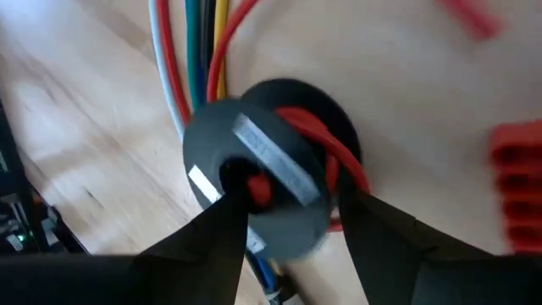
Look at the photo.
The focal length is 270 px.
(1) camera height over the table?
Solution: about 0.098 m
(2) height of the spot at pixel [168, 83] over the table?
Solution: about 0.000 m
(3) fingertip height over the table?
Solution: about 0.018 m
